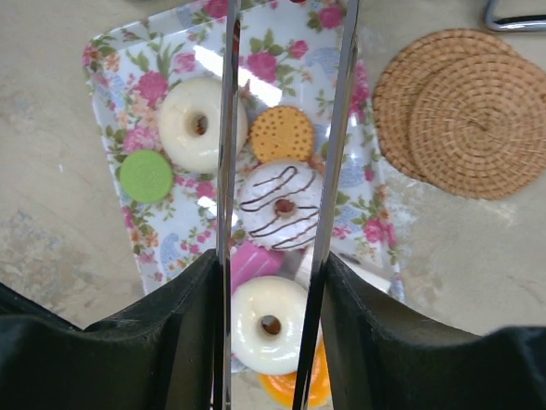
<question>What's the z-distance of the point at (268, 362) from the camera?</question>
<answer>9.7 inches</answer>
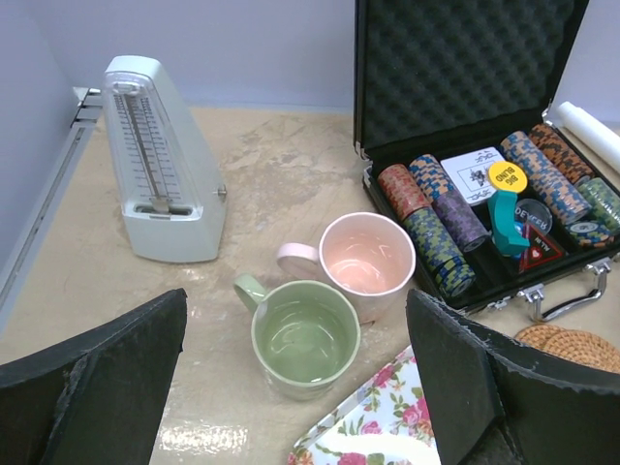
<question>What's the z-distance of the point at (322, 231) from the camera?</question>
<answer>17.9 inches</answer>
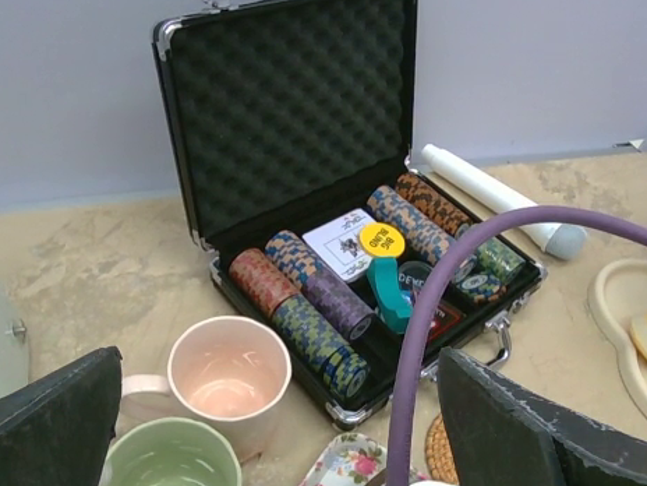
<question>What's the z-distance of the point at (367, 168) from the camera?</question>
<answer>25.4 inches</answer>
